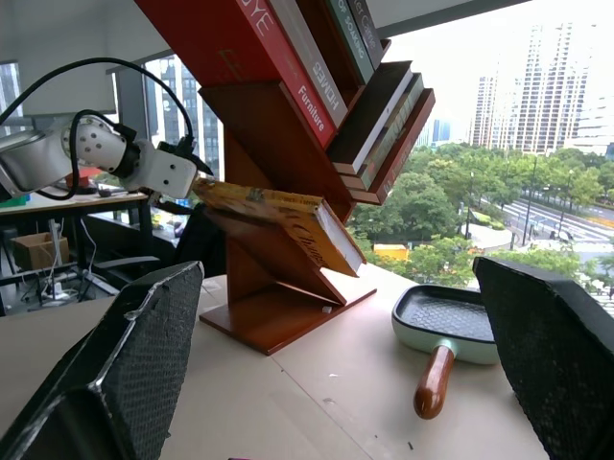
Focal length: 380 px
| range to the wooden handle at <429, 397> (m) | 0.357 |
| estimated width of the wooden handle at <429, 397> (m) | 0.025 |
